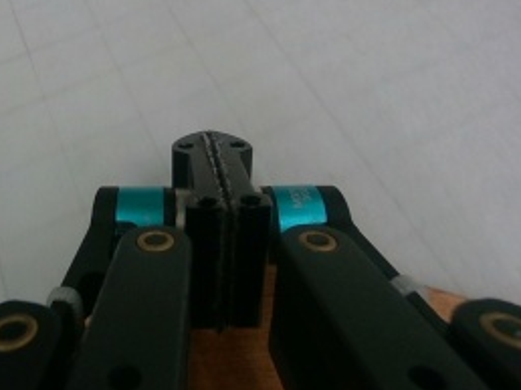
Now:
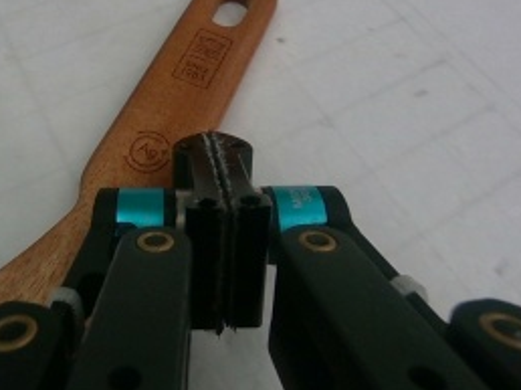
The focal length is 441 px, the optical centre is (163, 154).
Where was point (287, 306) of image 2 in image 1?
on the gripper
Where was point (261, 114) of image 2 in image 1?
[511, 60]
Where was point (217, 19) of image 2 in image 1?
moved
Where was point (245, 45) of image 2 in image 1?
moved
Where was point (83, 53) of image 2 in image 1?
[317, 7]
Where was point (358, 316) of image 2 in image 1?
on the gripper
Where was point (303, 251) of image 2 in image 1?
on the gripper
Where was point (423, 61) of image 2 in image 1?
out of view
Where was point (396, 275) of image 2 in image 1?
on the gripper
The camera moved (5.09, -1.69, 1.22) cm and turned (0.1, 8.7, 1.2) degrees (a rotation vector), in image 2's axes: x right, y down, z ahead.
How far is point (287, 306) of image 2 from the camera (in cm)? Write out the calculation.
Same point in image 1: it moves with the camera, so can't triangulate
Estimated depth ≈ 6.7 cm
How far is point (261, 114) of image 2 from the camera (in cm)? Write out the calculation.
Same point in image 1: (511, 60)
Lens distortion: small
Without the rotation = (511, 60) rotated by (-0.1, -8.7, -1.2) degrees = (411, 64)
Parallax in x = 411 - 261 = 150 px
Pixels from centre = 411 - 163 = 248 px
Depth = (focal length × move right - pixels from centre × move ahead) / parallax = (441 × 5.09 - 248 × 1.22) / 150 = (2244.69 - 302.56) / 150 = 1942.13 / 150 = 12.9 cm
